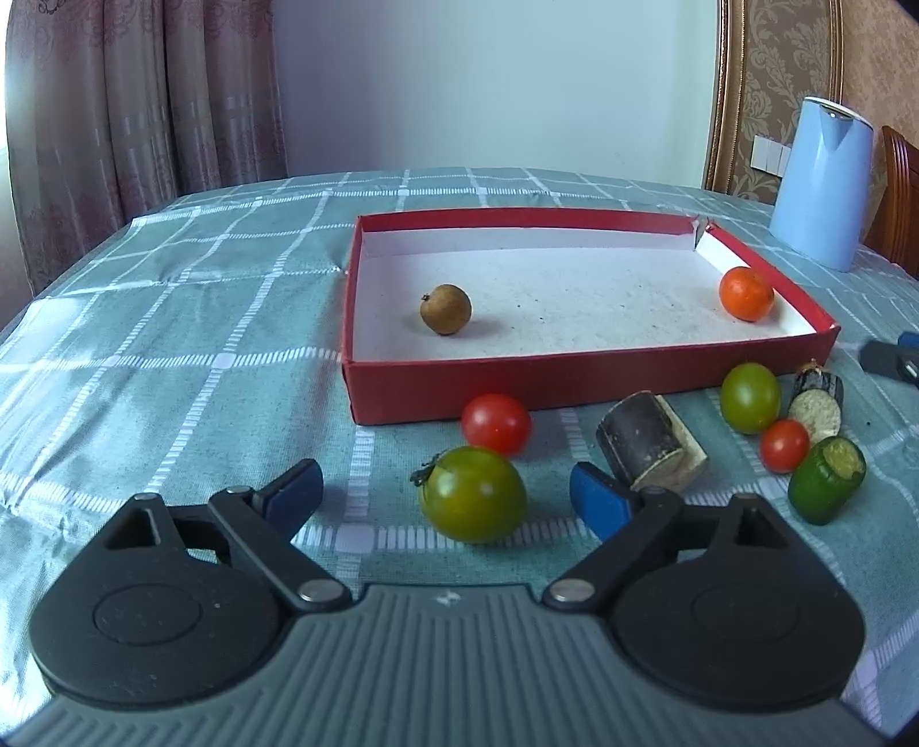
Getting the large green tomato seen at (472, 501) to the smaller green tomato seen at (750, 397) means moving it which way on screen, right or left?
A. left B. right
B

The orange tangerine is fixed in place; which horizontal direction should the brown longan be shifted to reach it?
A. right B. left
A

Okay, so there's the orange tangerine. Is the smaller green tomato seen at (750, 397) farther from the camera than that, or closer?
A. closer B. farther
A

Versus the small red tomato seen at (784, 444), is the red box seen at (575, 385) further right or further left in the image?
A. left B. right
A

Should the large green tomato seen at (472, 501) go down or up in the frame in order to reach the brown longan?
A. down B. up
B

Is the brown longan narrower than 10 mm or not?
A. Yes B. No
B

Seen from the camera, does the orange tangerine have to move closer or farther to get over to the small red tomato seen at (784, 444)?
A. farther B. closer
B

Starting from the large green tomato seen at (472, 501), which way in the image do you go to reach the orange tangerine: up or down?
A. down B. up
B

